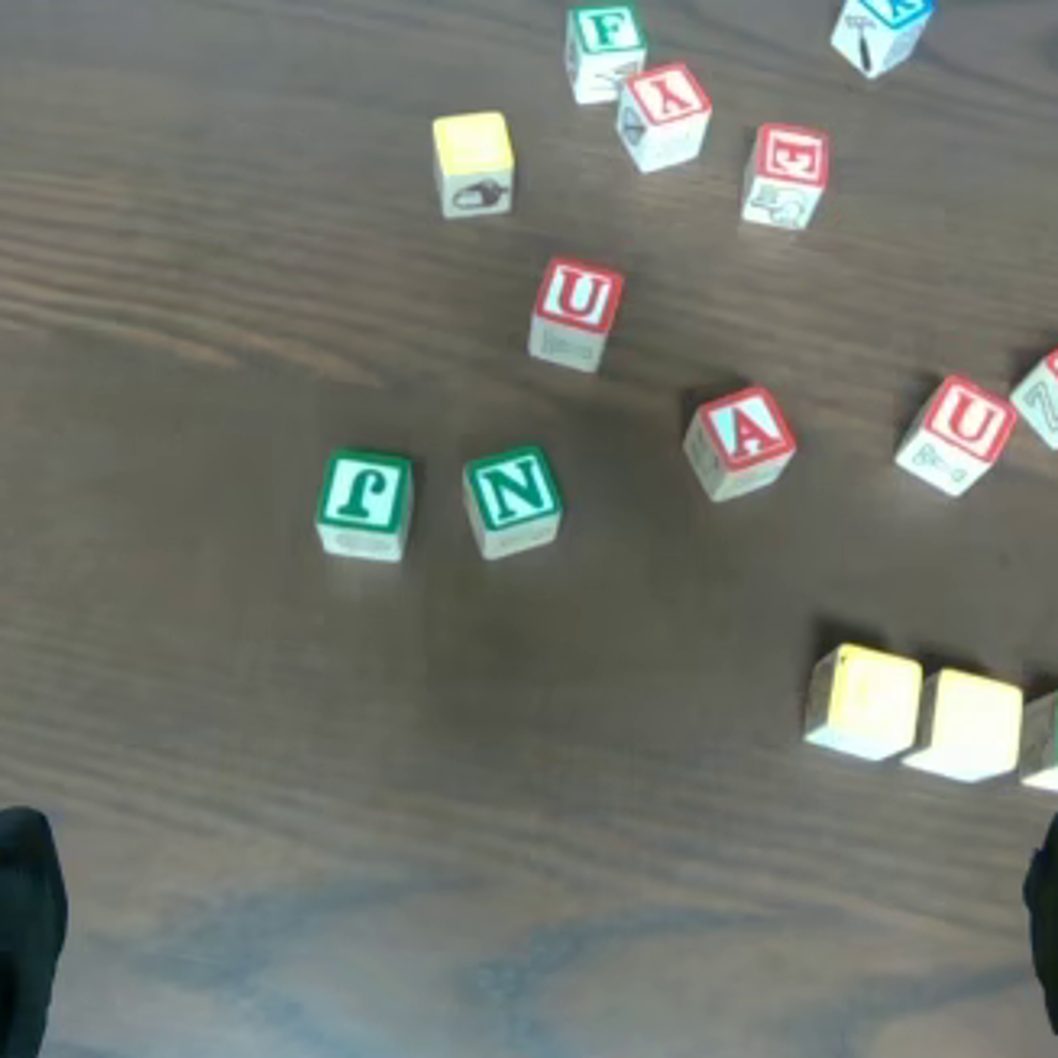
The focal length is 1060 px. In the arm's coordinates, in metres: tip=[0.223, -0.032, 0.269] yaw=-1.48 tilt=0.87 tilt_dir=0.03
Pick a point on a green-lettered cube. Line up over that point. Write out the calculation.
Green-lettered cube: pixel (370, 480)
Where the gripper would land: (462, 933)
Offset right in the image ≈ -0.040 m
Offset up in the image ≈ 0.149 m
Image right, in the arm's axes = (cos(yaw), sin(yaw)) = (cos(-1.48), sin(-1.48)) = (0.091, -0.996)
Image up, in the arm's axes = (-sin(yaw), cos(yaw)) = (0.996, 0.091)
Move = offset right · image right + offset up · image up = -0.040 · (0.091, -0.996) + 0.149 · (0.996, 0.091) = (0.145, 0.053) m
Goal = tip + move = (0.223, -0.032) + (0.145, 0.053) = (0.368, 0.021) m
Length of the move = √(0.145² + 0.053²) = 0.154 m
Lined up already (within 0.02 m)? 0.154 ≥ 0.02, so no
